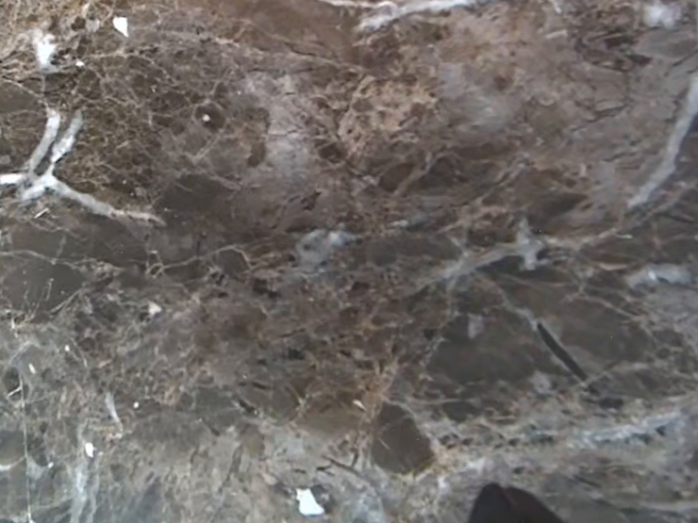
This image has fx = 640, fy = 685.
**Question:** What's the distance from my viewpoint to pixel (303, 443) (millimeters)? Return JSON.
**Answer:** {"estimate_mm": 199}

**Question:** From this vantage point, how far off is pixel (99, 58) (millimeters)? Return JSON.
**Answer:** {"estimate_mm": 210}

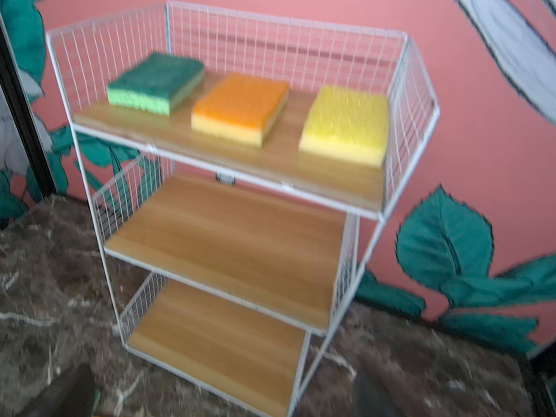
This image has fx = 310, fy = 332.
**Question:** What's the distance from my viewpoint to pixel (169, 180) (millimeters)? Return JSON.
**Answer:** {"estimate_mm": 503}

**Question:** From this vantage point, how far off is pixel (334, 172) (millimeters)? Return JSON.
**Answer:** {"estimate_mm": 266}

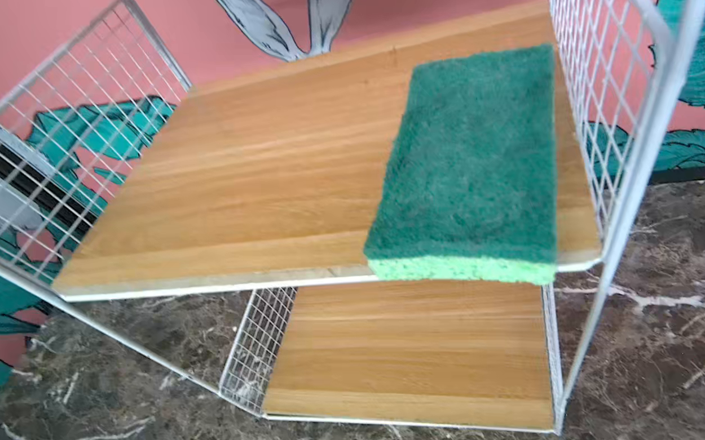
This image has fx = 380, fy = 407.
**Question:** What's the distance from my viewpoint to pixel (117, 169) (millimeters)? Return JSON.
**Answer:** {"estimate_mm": 669}

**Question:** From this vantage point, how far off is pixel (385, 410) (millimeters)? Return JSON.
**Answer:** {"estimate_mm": 355}

